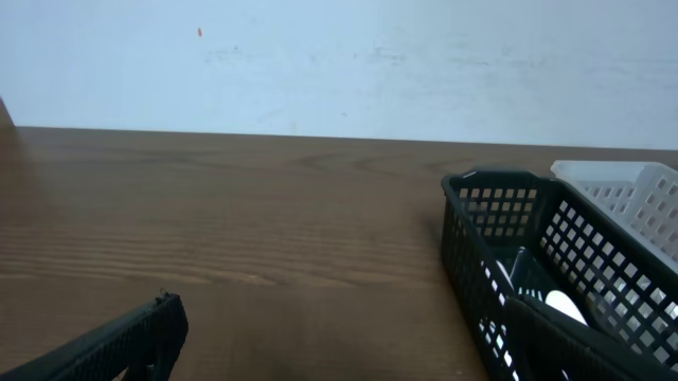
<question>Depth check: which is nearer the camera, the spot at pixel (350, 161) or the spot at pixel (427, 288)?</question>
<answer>Going with the spot at pixel (427, 288).</answer>
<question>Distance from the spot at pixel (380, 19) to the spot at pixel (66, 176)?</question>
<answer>~19.6 in</answer>
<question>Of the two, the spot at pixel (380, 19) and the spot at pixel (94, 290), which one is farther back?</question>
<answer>Farther: the spot at pixel (380, 19)</answer>
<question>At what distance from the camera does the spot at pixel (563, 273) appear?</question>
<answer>I'd say 12.7 in.</answer>
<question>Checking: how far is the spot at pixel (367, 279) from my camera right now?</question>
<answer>I'd say 13.1 in.</answer>
